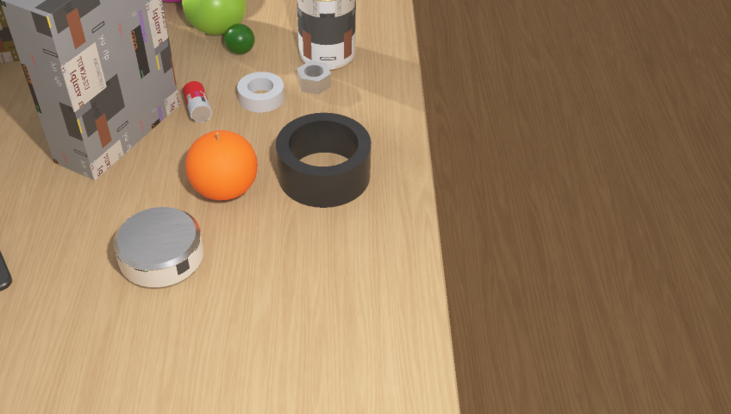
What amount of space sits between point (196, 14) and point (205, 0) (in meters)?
0.02

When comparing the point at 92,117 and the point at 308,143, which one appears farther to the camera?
the point at 308,143

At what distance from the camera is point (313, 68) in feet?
3.45

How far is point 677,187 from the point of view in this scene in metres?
1.90

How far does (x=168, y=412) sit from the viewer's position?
72.1cm

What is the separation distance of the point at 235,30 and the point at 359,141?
276mm

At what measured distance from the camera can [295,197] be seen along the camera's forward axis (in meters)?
0.90

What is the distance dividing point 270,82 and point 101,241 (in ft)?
0.98

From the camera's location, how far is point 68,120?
86.8cm

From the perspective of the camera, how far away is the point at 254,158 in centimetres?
88.4

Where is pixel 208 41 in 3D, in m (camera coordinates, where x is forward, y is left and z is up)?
(1.114, 0.212, 0.222)

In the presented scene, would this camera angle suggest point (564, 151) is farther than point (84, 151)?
Yes

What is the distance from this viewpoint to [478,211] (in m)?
1.83

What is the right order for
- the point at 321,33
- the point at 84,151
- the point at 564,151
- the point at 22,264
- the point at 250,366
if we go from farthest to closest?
1. the point at 564,151
2. the point at 321,33
3. the point at 84,151
4. the point at 22,264
5. the point at 250,366

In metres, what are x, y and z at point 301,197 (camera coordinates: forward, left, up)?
(0.897, 0.070, 0.010)

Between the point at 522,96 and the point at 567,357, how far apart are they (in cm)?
79.8

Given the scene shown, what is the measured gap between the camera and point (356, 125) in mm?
924
